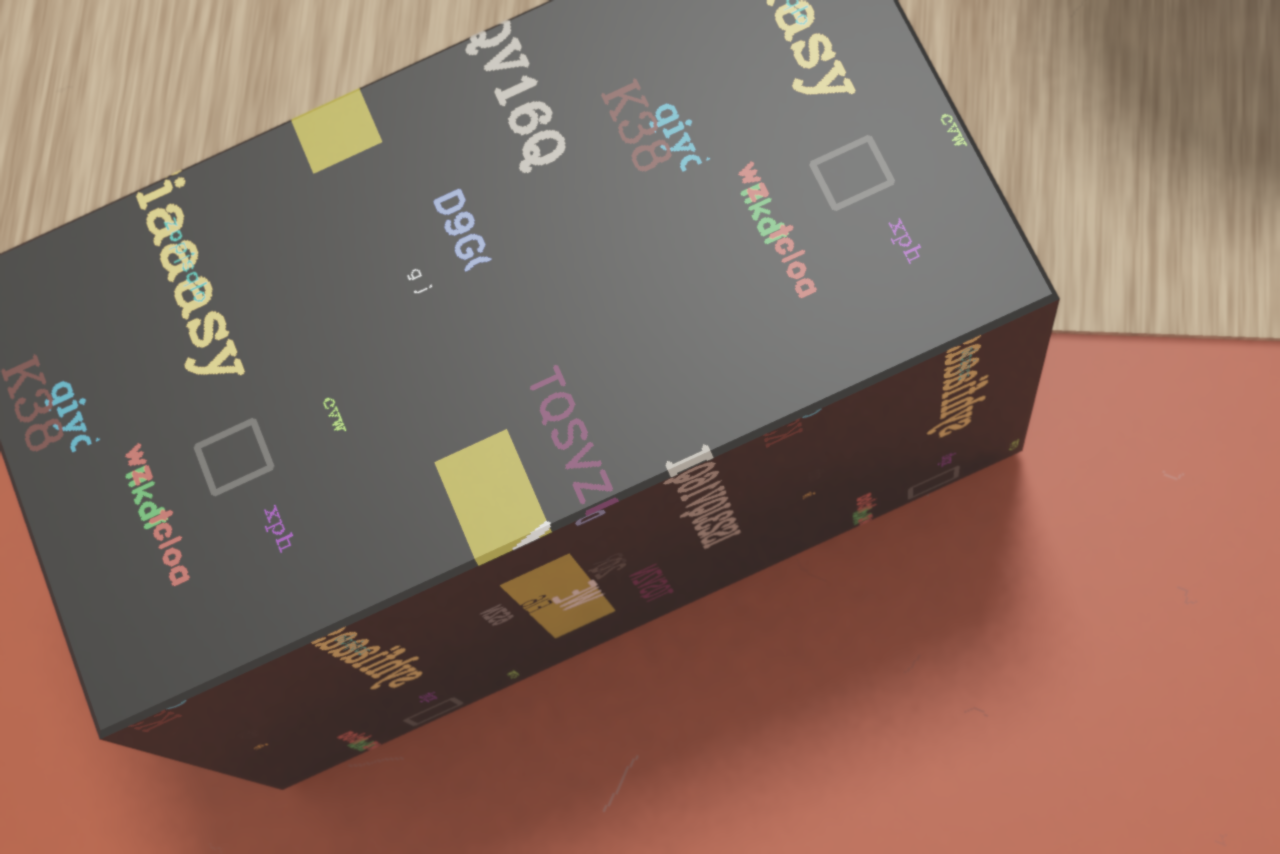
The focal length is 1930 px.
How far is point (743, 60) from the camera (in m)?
0.248
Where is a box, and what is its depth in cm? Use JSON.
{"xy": [504, 366], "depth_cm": 24.1}
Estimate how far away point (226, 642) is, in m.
0.236
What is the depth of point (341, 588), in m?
0.236
